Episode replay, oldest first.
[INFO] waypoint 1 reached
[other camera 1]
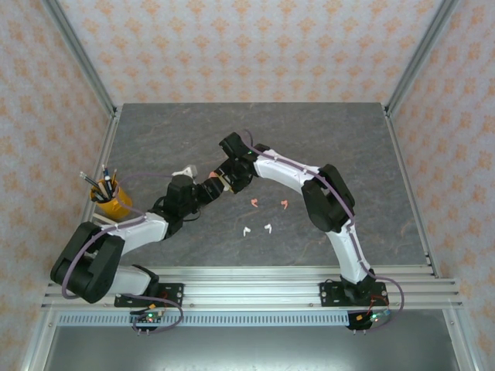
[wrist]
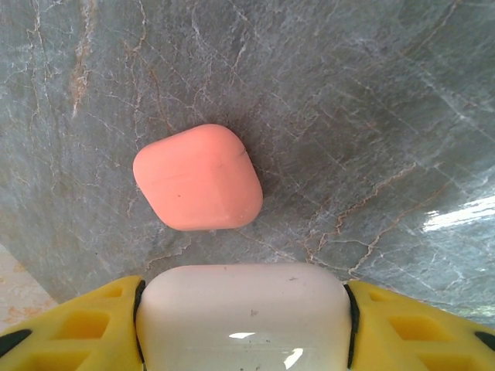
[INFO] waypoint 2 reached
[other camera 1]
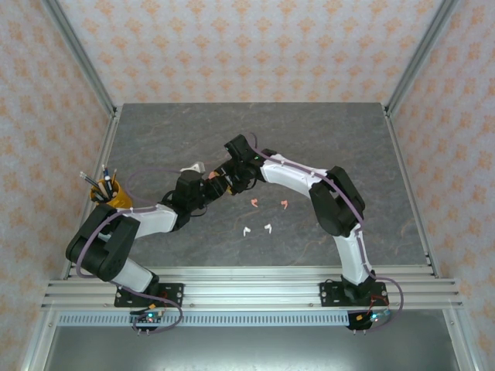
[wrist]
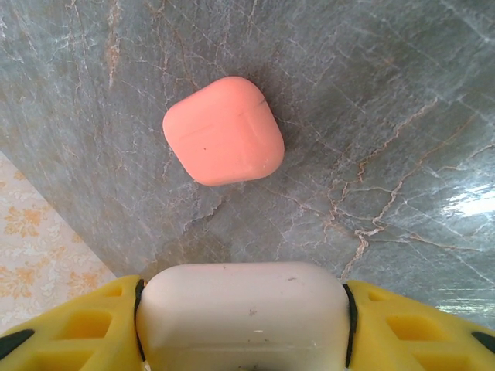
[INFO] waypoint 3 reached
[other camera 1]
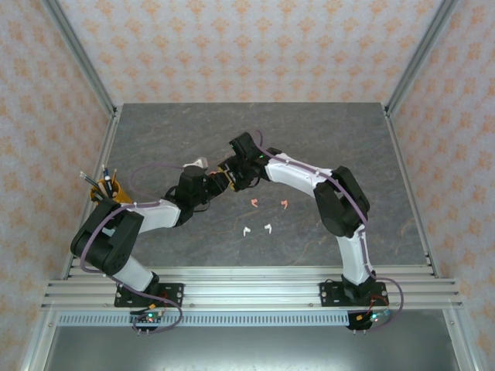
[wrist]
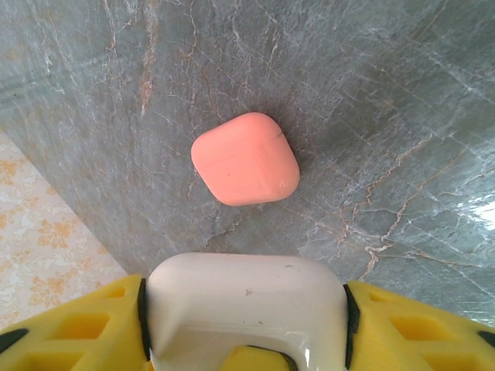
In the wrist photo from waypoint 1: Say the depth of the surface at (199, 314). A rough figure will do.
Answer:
About 7 cm.
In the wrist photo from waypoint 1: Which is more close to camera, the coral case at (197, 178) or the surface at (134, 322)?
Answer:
It's the surface at (134, 322).
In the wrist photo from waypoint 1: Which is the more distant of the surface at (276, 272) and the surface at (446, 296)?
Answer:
Probably the surface at (446, 296).
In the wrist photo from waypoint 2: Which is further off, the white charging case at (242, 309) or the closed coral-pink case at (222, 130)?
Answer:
The farther one is the closed coral-pink case.
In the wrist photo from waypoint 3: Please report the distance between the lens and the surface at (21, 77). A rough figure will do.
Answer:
It's about 30 cm away.
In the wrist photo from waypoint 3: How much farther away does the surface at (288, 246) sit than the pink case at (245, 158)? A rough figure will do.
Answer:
It's 5 cm deeper.
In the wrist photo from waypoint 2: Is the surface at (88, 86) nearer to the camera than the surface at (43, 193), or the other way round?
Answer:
Closer: the surface at (88, 86)
